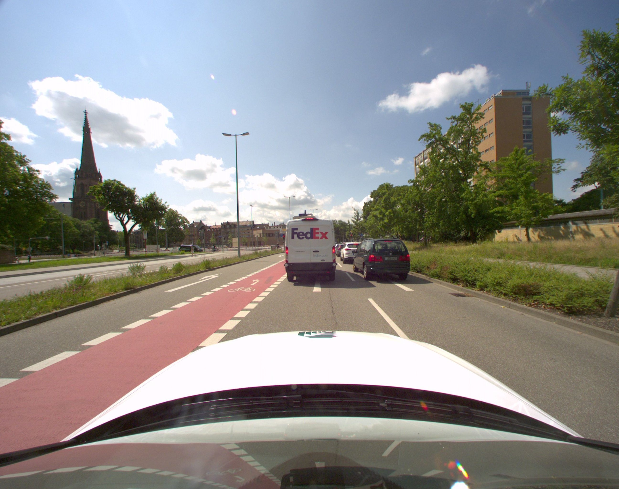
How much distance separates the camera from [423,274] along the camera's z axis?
10.5 meters

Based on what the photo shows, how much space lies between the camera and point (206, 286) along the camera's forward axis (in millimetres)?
8632

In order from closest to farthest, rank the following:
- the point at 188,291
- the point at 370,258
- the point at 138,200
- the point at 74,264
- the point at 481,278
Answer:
the point at 481,278, the point at 188,291, the point at 370,258, the point at 74,264, the point at 138,200

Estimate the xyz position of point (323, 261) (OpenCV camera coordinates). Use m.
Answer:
(0.38, 0.68, 8.75)

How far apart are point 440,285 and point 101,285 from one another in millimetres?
11913

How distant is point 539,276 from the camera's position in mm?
5697

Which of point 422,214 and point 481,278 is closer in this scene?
point 481,278

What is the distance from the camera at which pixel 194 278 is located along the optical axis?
1092 centimetres

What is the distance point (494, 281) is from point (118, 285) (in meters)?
11.7

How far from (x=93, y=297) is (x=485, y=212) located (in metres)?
29.3

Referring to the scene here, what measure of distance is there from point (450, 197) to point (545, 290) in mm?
24194

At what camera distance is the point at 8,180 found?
25.0 m

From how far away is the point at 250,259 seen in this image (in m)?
22.2

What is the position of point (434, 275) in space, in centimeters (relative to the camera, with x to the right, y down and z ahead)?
(486, 127, 929)

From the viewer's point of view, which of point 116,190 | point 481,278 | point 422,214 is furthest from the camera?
point 116,190

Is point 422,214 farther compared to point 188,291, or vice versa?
point 422,214

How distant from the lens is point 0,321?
423 centimetres

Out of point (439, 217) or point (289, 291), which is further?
point (439, 217)

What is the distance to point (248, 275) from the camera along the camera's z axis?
11.6 meters

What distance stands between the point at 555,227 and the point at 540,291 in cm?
2899

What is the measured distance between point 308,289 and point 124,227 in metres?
37.3

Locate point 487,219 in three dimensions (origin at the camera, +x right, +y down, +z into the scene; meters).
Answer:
(17.43, -2.33, 23.24)

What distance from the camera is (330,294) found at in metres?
7.04
